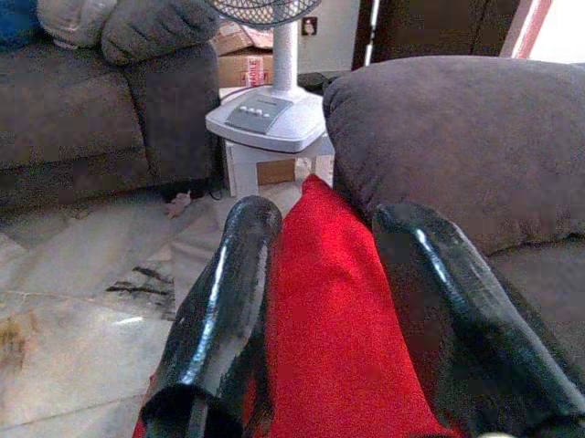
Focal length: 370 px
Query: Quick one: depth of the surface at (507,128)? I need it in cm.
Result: 39.1
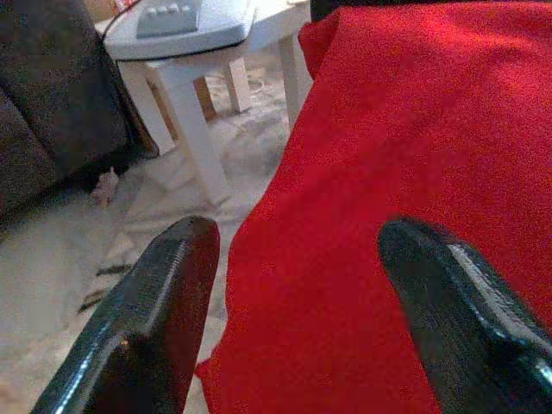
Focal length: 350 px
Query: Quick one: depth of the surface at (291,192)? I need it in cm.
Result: 32.2
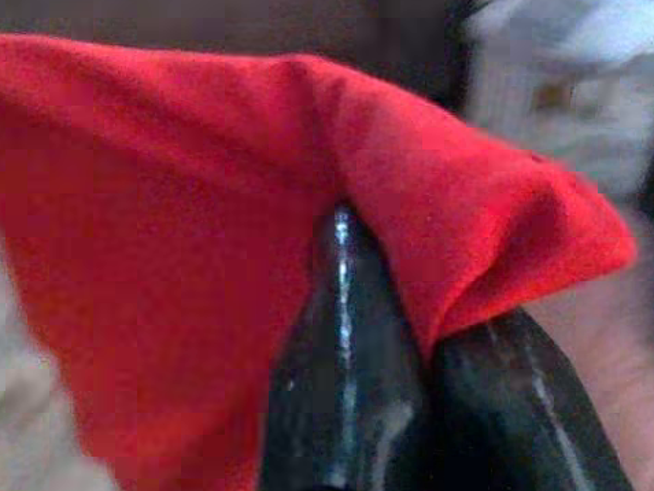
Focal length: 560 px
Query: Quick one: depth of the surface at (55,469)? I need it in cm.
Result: 85.0
